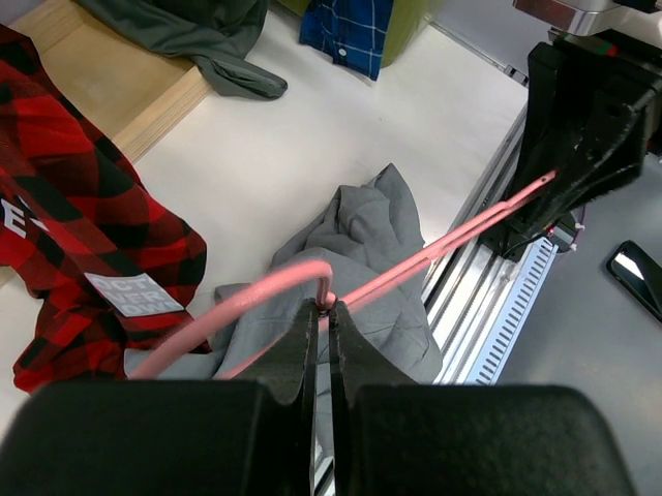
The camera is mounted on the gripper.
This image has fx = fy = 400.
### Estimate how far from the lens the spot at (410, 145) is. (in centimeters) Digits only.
65.3

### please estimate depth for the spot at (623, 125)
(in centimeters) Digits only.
20.2

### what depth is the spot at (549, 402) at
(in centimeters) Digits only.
3.3

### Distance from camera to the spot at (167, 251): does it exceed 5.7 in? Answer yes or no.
yes

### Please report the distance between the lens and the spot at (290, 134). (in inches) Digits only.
24.5

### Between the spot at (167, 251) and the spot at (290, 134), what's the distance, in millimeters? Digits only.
333

